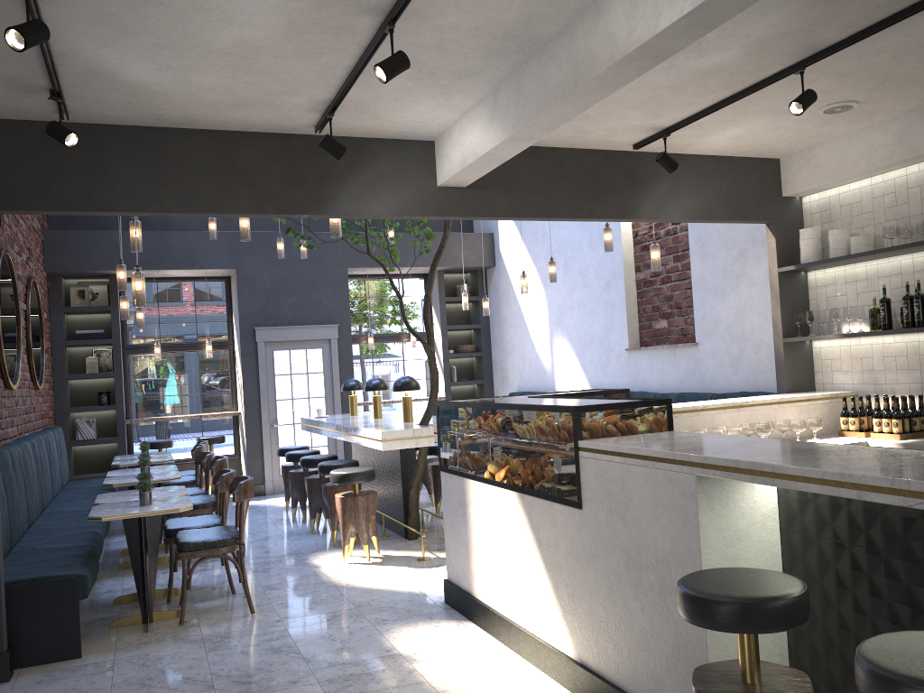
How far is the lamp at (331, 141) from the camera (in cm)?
449.5
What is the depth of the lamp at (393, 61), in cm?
338.1
